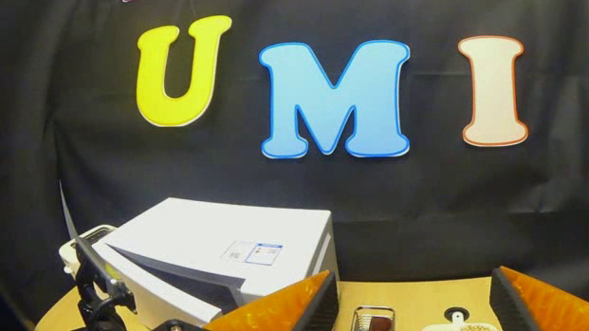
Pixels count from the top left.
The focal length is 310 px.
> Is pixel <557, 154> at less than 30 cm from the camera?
No.
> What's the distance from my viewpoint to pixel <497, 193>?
58.8 cm.
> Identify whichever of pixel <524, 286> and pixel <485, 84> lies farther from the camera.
Pixel <485, 84>.
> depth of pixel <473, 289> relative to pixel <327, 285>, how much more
42.1 cm.
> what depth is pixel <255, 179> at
74.2 cm.
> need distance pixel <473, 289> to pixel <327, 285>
62.3 cm.
